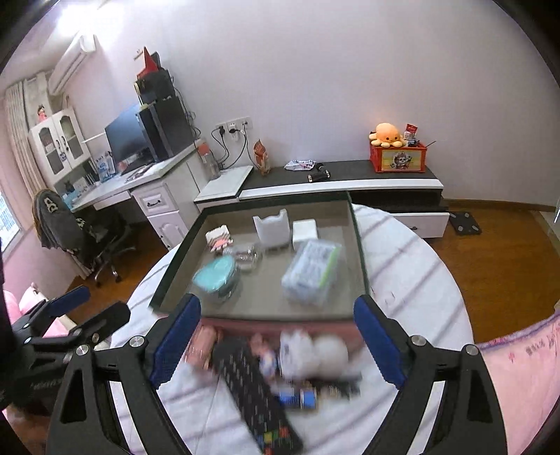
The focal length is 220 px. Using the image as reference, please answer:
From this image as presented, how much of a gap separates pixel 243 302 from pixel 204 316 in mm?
74

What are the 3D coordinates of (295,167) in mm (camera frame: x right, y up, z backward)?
(125, 459, -1318)

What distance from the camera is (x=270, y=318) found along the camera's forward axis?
209 millimetres

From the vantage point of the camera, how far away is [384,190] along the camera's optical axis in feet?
3.352

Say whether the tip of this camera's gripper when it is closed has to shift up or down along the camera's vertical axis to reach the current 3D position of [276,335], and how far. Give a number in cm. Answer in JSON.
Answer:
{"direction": "down", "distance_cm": 6.8}

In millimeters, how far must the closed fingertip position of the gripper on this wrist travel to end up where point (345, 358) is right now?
117

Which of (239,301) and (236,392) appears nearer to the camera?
(236,392)

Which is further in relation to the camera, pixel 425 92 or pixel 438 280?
pixel 425 92

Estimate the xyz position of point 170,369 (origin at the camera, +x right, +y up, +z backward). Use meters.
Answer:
(-0.043, -0.053, -0.069)

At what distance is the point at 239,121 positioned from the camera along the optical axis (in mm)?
1250

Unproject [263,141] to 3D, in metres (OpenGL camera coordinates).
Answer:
(-0.083, 0.653, -1.323)

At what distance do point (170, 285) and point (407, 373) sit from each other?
1.057 feet

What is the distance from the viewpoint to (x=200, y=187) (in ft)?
4.389

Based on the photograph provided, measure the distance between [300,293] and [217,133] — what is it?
1.397 meters

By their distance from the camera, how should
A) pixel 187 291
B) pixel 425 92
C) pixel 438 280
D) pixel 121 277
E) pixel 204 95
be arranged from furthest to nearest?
pixel 121 277
pixel 204 95
pixel 425 92
pixel 187 291
pixel 438 280

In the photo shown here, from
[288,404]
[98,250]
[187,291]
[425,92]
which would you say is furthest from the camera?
[98,250]

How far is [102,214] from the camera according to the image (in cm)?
140.2

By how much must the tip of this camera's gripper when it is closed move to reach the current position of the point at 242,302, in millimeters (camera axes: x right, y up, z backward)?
(-49, -51, -165)

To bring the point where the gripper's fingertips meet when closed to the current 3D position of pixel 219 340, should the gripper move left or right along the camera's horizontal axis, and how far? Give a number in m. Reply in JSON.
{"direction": "left", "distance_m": 0.067}

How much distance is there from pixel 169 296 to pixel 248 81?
1302 millimetres

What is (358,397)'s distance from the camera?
0.546 feet

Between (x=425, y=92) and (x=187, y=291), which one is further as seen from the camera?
(x=425, y=92)

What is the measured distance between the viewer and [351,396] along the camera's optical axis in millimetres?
170

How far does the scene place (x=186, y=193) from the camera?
1.208 m

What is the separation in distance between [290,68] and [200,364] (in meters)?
1.382

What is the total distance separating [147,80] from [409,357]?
1.505m

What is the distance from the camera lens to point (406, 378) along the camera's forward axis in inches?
2.06
